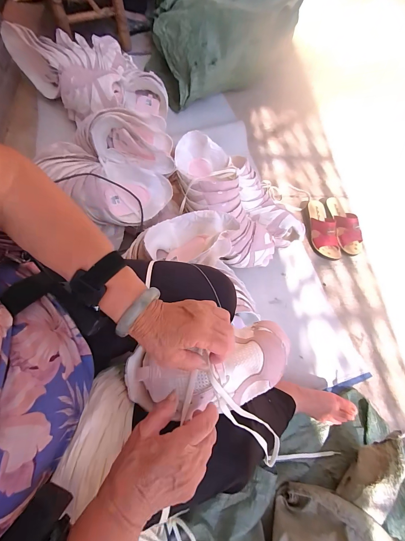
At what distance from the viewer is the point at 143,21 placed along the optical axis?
1238mm

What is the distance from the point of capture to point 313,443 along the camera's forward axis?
0.660 metres

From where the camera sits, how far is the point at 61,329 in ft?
1.042

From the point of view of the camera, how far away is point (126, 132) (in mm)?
666

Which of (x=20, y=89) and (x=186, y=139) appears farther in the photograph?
(x=20, y=89)

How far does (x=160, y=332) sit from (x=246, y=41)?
1.131 m

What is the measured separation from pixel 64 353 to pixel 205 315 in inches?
6.84

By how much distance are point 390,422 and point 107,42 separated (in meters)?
1.566

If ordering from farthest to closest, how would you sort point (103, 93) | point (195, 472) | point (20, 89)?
point (20, 89), point (103, 93), point (195, 472)

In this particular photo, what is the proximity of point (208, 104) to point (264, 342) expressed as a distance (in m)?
1.073

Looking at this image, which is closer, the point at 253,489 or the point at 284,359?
the point at 284,359

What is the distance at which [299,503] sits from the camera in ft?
1.865

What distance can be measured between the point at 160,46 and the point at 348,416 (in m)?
1.431

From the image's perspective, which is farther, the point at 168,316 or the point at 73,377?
the point at 73,377

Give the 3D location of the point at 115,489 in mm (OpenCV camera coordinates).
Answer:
(-78, 195, 231)

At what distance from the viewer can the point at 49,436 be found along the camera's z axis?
0.865 feet

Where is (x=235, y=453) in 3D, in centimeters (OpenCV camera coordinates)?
(4.3, 23.8, 34.1)

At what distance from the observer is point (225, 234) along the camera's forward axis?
1.734ft

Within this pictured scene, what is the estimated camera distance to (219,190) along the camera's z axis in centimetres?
66.1

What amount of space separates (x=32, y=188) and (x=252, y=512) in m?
0.727

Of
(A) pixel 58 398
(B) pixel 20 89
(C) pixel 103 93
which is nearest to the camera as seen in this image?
(A) pixel 58 398

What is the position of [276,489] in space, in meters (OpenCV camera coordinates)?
(0.173, 0.508, 0.609)

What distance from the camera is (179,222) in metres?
0.598
